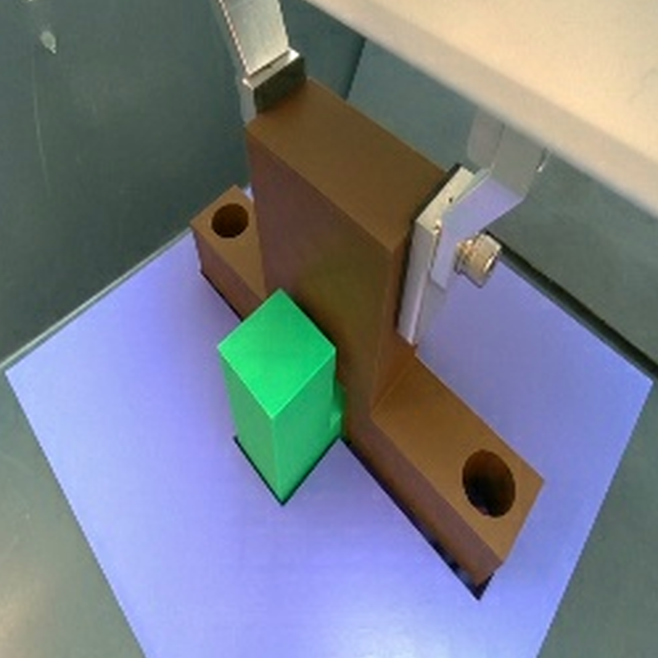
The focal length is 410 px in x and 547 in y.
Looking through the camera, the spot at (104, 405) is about 18.9 centimetres away.
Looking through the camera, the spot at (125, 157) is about 27.5 centimetres away.
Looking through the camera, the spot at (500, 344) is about 21.7 centimetres away.
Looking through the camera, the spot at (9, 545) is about 20.9 centimetres away.
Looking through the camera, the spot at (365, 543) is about 16.8 centimetres away.
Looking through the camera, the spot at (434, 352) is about 21.3 centimetres away.
